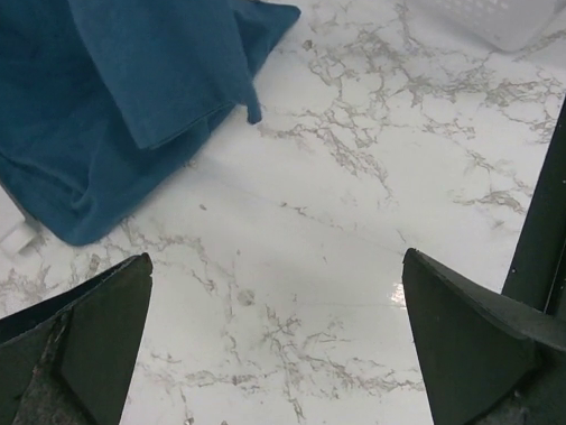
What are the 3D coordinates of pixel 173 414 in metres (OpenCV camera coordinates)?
(-0.079, 0.145, 0.315)

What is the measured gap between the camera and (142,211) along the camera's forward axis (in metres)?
0.379

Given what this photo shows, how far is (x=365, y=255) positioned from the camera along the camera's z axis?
33.8 centimetres

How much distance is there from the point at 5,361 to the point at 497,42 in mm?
421

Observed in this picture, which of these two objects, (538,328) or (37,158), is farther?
(37,158)

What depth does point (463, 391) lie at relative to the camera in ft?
0.333

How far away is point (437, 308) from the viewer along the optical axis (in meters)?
0.117

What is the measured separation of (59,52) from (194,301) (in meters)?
0.285

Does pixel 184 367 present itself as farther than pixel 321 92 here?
No

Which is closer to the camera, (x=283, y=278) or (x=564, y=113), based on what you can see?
(x=283, y=278)

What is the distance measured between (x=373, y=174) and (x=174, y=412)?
237mm

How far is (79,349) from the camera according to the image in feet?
0.317

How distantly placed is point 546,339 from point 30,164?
0.420 metres

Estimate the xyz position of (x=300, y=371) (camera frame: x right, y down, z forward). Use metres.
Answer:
(0.013, 0.113, 0.313)

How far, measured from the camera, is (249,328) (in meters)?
0.330

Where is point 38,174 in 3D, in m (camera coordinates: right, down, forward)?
(-0.222, -0.035, 0.395)

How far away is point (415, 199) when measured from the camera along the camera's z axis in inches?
13.75

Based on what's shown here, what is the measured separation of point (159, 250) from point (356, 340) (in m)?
0.173

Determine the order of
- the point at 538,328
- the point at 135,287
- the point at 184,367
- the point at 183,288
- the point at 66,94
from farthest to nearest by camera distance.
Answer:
the point at 66,94 > the point at 183,288 > the point at 184,367 > the point at 135,287 > the point at 538,328

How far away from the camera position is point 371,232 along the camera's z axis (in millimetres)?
344

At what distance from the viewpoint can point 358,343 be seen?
315 mm

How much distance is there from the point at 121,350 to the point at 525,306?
103 mm

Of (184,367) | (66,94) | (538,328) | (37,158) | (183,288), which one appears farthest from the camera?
(66,94)
